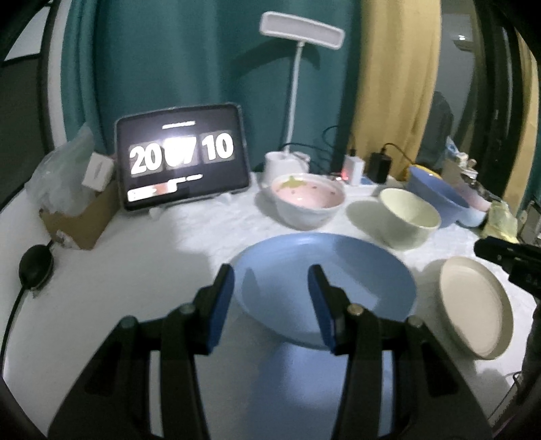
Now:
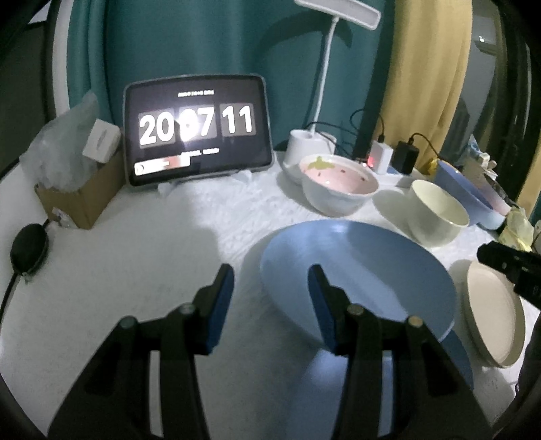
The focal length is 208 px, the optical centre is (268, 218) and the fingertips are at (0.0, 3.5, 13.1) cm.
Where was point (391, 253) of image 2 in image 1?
[362, 260]
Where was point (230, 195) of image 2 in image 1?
[213, 215]
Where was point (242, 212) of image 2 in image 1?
[223, 230]
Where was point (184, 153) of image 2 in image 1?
[171, 180]
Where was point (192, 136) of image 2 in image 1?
[177, 164]
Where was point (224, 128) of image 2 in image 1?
[204, 156]
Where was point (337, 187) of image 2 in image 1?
[309, 202]
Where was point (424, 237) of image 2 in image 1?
[396, 241]
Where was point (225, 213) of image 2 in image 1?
[208, 232]
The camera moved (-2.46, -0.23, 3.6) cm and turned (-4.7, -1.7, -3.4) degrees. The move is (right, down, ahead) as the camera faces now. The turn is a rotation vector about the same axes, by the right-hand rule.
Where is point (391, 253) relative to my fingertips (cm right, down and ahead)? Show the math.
Match in image 1: (362, 260)
Lens distortion: too large to triangulate
Estimated depth ≈ 21.7 cm
Right of the camera ≈ 14.8 cm
Down from the camera ≈ 4.2 cm
Offset = (right, down, depth) - fingertips = (14.8, 4.2, 21.7) - (0.0, 3.5, 13.1) = (14.8, 0.7, 8.6) cm
Would closing now pinch that exact spot? no
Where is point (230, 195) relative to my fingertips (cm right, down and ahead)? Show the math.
Match in image 1: (213, 215)
Lens distortion: too large to triangulate
Estimated depth ≈ 30.1 cm
Right of the camera = (x - centre x) · depth / focal length = (230 - 268) · 30.1 / 208 = -5.5 cm
Down from the camera = (y - centre y) · depth / focal length = (195 - 218) · 30.1 / 208 = -3.3 cm
Offset = (right, down, depth) - fingertips = (-5.5, -3.3, 30.1) - (0.0, 3.5, 13.1) = (-5.5, -6.8, 17.0) cm
Would closing now pinch that exact spot? no
